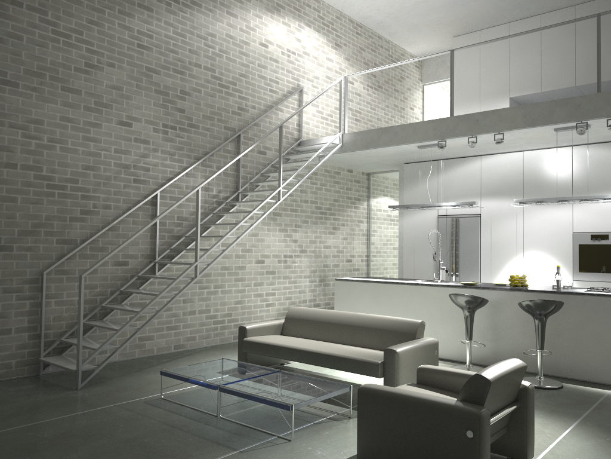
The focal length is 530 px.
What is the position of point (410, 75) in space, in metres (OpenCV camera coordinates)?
(2.42, -3.57, 12.24)

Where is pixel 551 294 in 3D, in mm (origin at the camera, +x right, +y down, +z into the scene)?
(2833, 745, 6090)

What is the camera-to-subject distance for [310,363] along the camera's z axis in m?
5.28

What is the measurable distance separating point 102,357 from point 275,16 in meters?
5.95

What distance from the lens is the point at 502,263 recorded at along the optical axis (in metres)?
8.35

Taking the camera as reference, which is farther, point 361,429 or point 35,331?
point 35,331

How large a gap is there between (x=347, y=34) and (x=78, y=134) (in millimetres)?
6058

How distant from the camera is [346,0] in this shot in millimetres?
9759

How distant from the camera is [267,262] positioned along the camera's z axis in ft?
28.1

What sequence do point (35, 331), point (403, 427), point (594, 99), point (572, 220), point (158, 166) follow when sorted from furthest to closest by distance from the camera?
point (572, 220)
point (158, 166)
point (594, 99)
point (35, 331)
point (403, 427)

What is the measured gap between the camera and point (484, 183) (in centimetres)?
859

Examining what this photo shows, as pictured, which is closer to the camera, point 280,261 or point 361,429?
point 361,429

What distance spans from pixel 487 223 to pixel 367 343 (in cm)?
394

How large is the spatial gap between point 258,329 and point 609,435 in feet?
11.7

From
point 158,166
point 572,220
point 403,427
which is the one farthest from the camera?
point 572,220

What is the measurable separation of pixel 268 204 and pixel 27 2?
4267 mm

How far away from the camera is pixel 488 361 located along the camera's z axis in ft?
21.4

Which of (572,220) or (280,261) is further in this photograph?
(280,261)

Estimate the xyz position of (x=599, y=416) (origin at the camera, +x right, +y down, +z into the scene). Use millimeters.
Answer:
(2563, 1626, 4614)

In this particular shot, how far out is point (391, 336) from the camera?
546 centimetres

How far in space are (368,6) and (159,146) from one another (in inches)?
208

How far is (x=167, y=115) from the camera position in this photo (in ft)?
23.4

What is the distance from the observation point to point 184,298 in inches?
288
